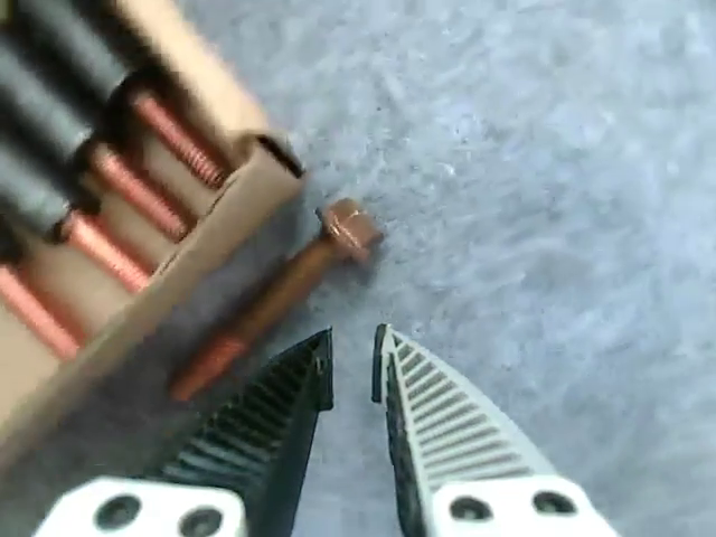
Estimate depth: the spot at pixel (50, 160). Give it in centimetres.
13.2 centimetres.
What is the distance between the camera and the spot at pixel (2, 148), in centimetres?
12.8 centimetres.
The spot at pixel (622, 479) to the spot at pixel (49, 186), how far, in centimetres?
17.9 centimetres.
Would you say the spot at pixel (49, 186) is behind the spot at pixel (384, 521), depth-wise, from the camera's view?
No.
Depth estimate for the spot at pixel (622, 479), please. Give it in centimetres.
14.9 centimetres.
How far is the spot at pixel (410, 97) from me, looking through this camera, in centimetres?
14.2 centimetres.
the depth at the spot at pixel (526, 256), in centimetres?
14.5 centimetres.
